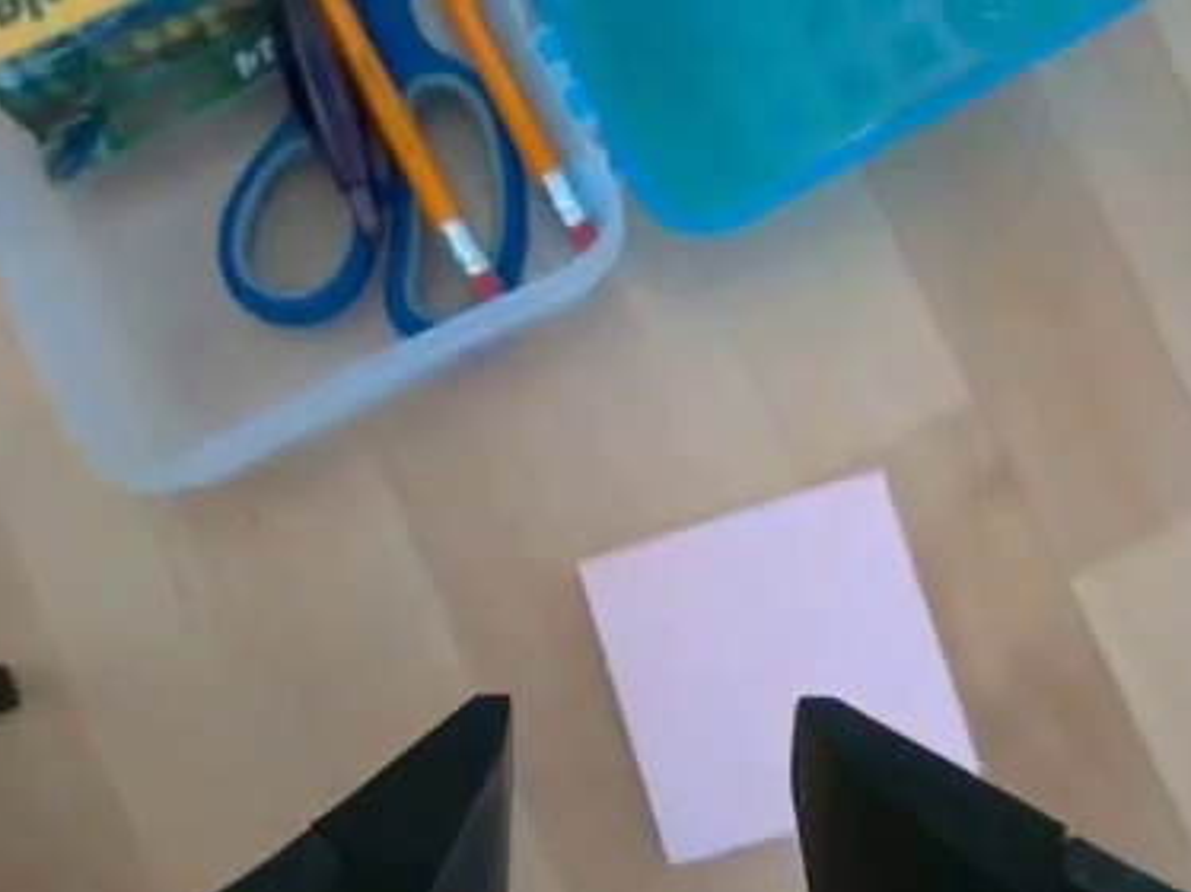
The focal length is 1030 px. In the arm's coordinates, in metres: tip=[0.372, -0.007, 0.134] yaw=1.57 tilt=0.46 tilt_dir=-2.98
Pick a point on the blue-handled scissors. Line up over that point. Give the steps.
Blue-handled scissors: pixel (339, 215)
Spot straight below the gripper: (645, 702)
Offset right in the picture ≈ -0.075 m
Offset up in the picture ≈ 0.121 m
Picture right, in the arm's axes = (cos(yaw), sin(yaw)) = (cos(1.57), sin(1.57)) = (0.001, 1.000)
Picture up, in the arm's axes = (-sin(yaw), cos(yaw)) = (-1.000, 0.001)
Move = offset right × picture right + offset up × picture up = -0.075 × (0.001, 1.000) + 0.121 × (-1.000, 0.001) = (-0.121, -0.075) m
Goal = tip + move = (0.372, -0.007) + (-0.121, -0.075) = (0.251, -0.082) m
Distance to move = √((-0.121)² + (-0.075)²) = 0.142 m
Lined up already (within 0.02 m)? 0.142 ≥ 0.02, so no
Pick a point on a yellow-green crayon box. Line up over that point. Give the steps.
Yellow-green crayon box: pixel (84, 68)
Spot straight below the gripper: (645, 702)
Offset right in the picture ≈ -0.131 m
Offset up in the picture ≈ 0.149 m
Picture right, in the arm's axes = (cos(yaw), sin(yaw)) = (cos(1.57), sin(1.57)) = (0.001, 1.000)
Picture up, in the arm's axes = (-sin(yaw), cos(yaw)) = (-1.000, 0.001)
Move = offset right × picture right + offset up × picture up = -0.131 × (0.001, 1.000) + 0.149 × (-1.000, 0.001) = (-0.149, -0.131) m
Goal = tip + move = (0.372, -0.007) + (-0.149, -0.131) = (0.223, -0.138) m
Distance to move = √((-0.149)² + (-0.131)²) = 0.198 m
Lined up already (within 0.02 m)? 0.198 ≥ 0.02, so no
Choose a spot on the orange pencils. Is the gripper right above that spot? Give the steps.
Orange pencils: pixel (399, 135)
Spot straight below the gripper: (645, 702)
Offset right in the picture ≈ -0.057 m
Offset up in the picture ≈ 0.134 m
Picture right, in the arm's axes = (cos(yaw), sin(yaw)) = (cos(1.57), sin(1.57)) = (0.001, 1.000)
Picture up, in the arm's axes = (-sin(yaw), cos(yaw)) = (-1.000, 0.001)
Move = offset right × picture right + offset up × picture up = -0.057 × (0.001, 1.000) + 0.134 × (-1.000, 0.001) = (-0.134, -0.057) m
Goal = tip + move = (0.372, -0.007) + (-0.134, -0.057) = (0.238, -0.064) m
Distance to move = √((-0.134)² + (-0.057)²) = 0.146 m
Lined up (within 0.02 m)? 0.146 ≥ 0.02, so no
